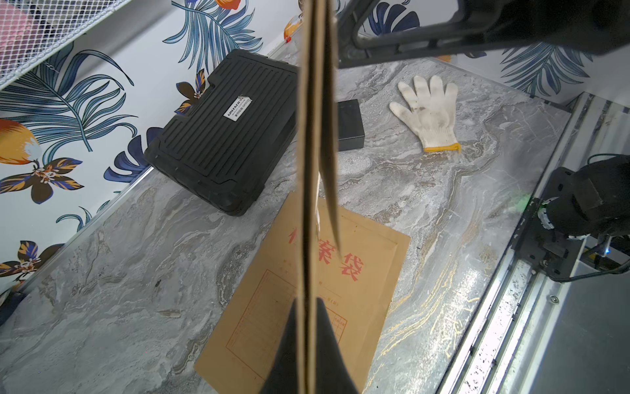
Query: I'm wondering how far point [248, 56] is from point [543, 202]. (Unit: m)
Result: 0.689
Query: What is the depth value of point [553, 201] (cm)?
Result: 37.0
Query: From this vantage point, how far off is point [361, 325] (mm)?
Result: 369
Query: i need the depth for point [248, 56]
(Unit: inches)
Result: 22.3
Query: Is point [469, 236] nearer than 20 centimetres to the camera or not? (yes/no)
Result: No.
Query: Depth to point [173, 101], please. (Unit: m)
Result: 0.548
